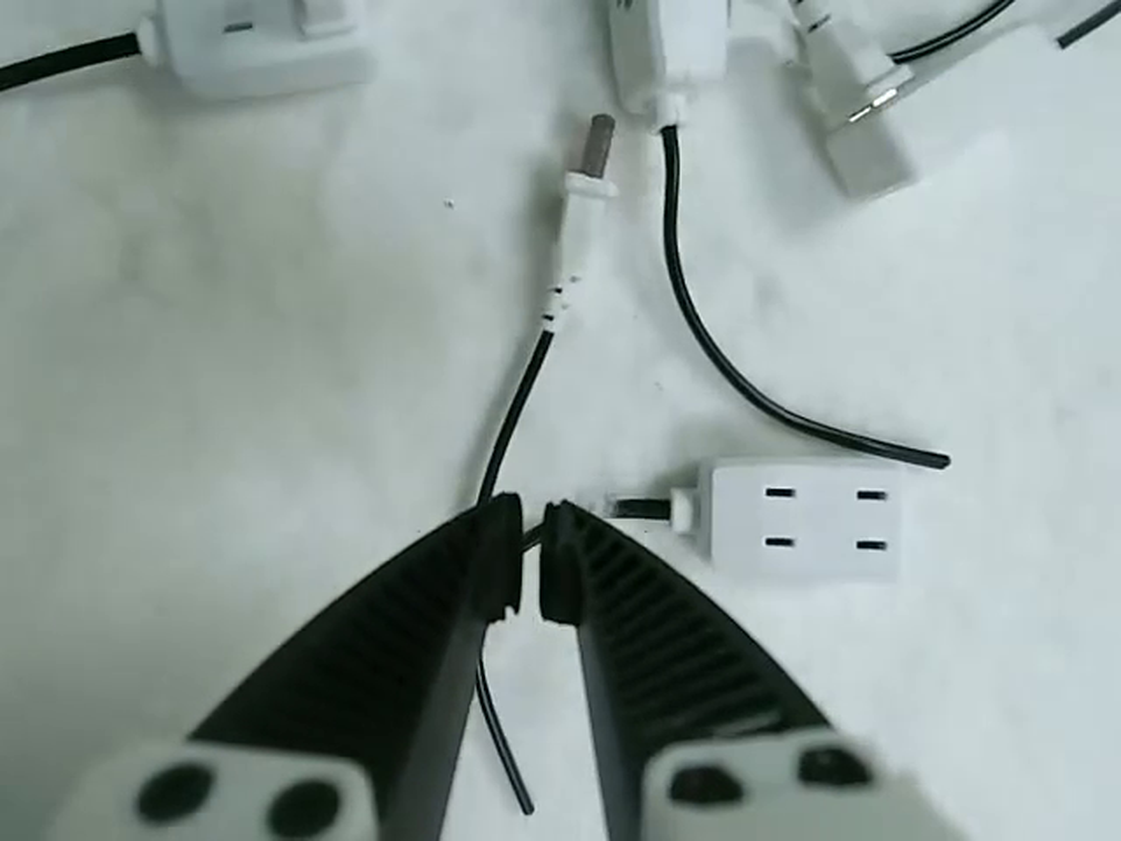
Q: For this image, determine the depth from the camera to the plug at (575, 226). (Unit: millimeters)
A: 192 millimeters.
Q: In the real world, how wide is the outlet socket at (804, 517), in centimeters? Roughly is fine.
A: 3 centimeters.
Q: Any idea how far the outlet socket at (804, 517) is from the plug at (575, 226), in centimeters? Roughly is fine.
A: 9 centimeters.
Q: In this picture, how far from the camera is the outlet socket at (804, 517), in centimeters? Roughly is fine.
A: 19 centimeters.
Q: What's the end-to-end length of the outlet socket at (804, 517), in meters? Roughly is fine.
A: 0.05 meters.
